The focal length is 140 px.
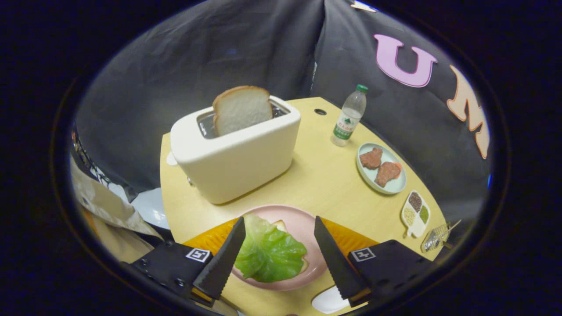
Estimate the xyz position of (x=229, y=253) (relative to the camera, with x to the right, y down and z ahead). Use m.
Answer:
(-0.041, 0.078, 0.082)

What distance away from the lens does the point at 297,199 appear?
315 mm

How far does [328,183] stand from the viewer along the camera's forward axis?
350 mm

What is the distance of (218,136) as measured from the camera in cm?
19.8

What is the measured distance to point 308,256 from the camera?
21.5cm

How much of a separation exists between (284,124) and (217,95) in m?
0.575

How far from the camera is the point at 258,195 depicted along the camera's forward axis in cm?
31.1

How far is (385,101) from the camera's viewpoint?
0.462m

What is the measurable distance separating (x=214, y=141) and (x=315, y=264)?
11.52 inches

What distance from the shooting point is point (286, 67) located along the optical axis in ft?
1.997

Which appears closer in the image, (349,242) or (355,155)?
(349,242)

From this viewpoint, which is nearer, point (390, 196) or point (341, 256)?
point (341, 256)

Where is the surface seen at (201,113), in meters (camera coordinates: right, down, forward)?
(-0.150, -0.104, 0.215)

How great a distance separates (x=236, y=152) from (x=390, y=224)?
414mm

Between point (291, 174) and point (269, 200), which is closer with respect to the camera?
point (269, 200)

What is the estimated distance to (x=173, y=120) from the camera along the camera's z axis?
20.63 inches

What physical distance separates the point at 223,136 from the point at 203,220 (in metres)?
0.217

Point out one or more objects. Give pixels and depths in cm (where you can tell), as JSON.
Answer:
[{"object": "pale blue plate", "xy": [393, 186], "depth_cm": 33.9}, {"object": "pink plate", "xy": [303, 228], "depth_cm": 25.3}, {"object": "green lettuce leaf", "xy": [268, 252]}, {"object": "cream toaster", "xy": [237, 151], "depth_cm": 19.1}, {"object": "yellow table", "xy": [325, 175], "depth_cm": 36.4}, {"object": "bread slice", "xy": [281, 226], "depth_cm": 23.6}]
